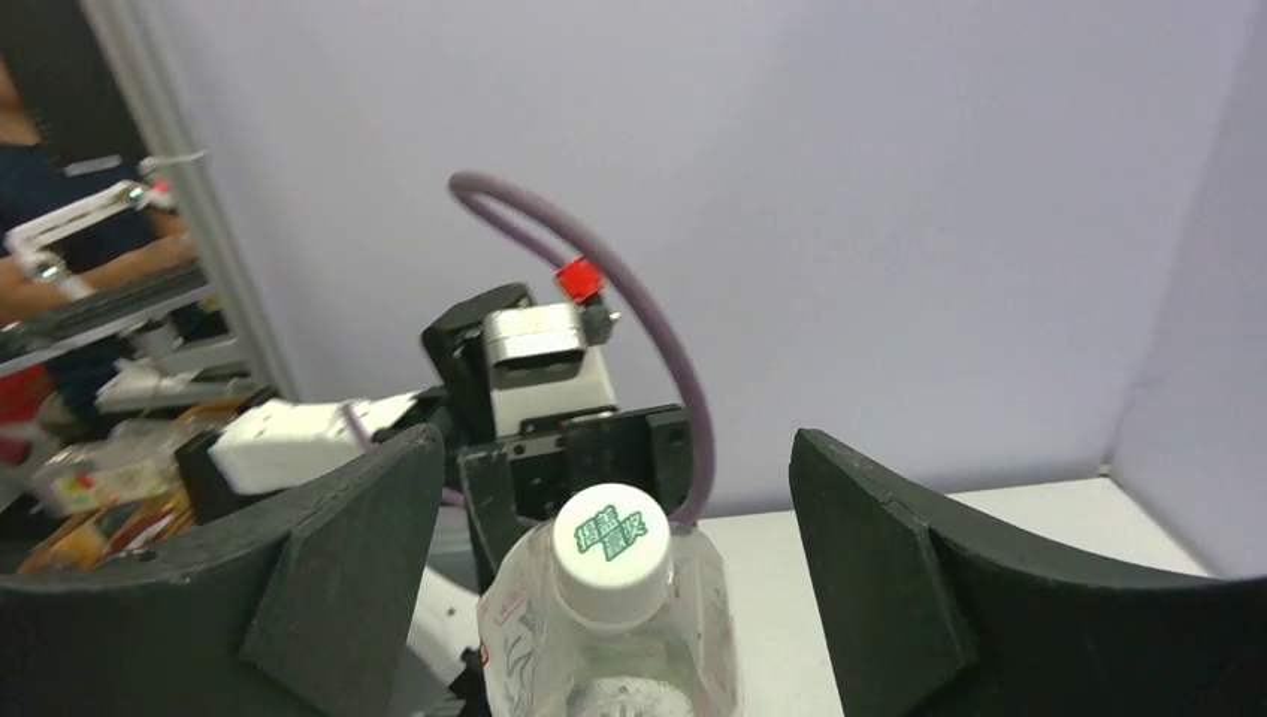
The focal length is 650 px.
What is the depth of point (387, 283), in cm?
69.6
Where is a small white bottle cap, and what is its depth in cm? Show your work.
Pixel: (613, 563)
Edge pixels: (611, 484), (611, 628)
Size in pixels = 628 − 484 = 144 px
Real size ≈ 3.5 cm
Distance = focal length × real size / size in pixels = 650 × 3.5 / 144 = 15.8 cm
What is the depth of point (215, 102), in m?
0.600
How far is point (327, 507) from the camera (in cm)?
9.4
